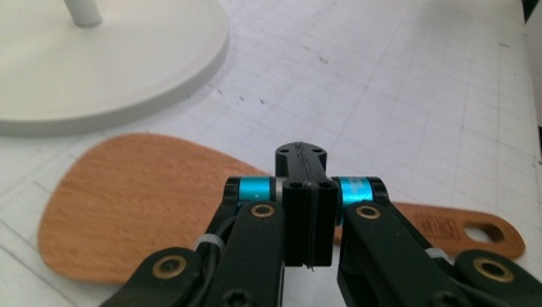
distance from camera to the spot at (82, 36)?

About 19.6 cm.

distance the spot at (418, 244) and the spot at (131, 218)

About 11.6 cm.

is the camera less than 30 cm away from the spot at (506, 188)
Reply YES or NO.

YES.

